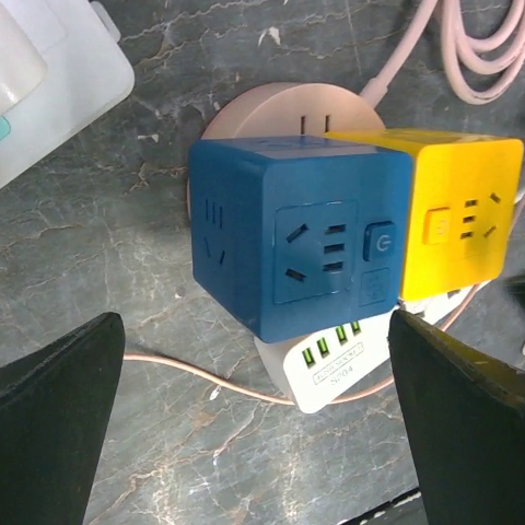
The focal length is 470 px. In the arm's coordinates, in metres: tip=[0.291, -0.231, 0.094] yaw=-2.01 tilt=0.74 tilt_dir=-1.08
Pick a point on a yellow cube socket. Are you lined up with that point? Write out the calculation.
Yellow cube socket: pixel (457, 224)
Spot straight below the gripper: (246, 317)
Error right in the image ≈ 0.084 m
Error up in the image ≈ 0.024 m
Image right, in the arm's axes = (cos(yaw), sin(yaw)) = (cos(-2.01), sin(-2.01)) = (-0.425, -0.905)
Image up, in the arm's axes = (-sin(yaw), cos(yaw)) = (0.905, -0.425)
Move = error right * image right + error up * image up = 0.084 * (-0.425, -0.905) + 0.024 * (0.905, -0.425) = (-0.014, -0.086) m
Goal = tip + move = (0.291, -0.231) + (-0.014, -0.086) = (0.277, -0.317) m
Length of the move = sqrt((-0.014)^2 + (-0.086)^2) = 0.087 m
Lined up (within 0.02 m)? 0.087 >= 0.02, so no
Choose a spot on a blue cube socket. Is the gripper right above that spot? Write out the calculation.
Blue cube socket: pixel (299, 249)
Spot straight below the gripper: (246, 317)
Error right in the image ≈ 0.014 m
Error up in the image ≈ 0.023 m
Image right, in the arm's axes = (cos(yaw), sin(yaw)) = (cos(-2.01), sin(-2.01)) = (-0.425, -0.905)
Image up, in the arm's axes = (-sin(yaw), cos(yaw)) = (0.905, -0.425)
Move = error right * image right + error up * image up = 0.014 * (-0.425, -0.905) + 0.023 * (0.905, -0.425) = (0.015, -0.022) m
Goal = tip + move = (0.291, -0.231) + (0.015, -0.022) = (0.306, -0.253) m
Length of the move = sqrt(0.015^2 + (-0.022)^2) = 0.027 m
Lined up (within 0.02 m)? 0.027 >= 0.02, so no
